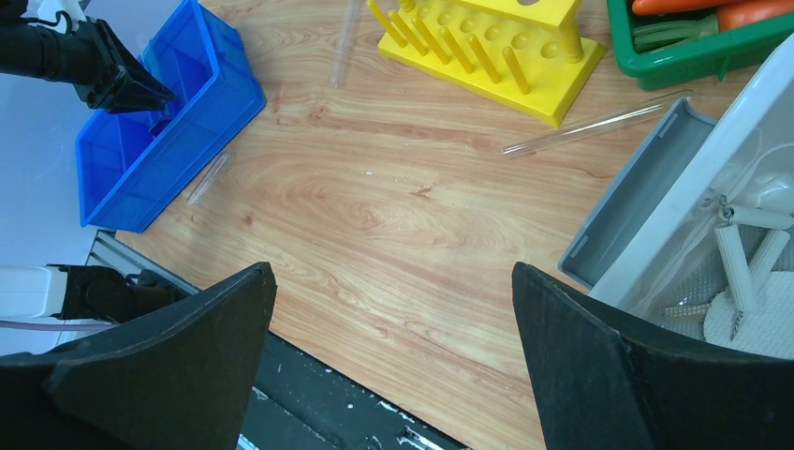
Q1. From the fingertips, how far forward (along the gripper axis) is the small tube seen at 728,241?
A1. 2.3in

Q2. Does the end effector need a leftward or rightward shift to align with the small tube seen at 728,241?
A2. Right

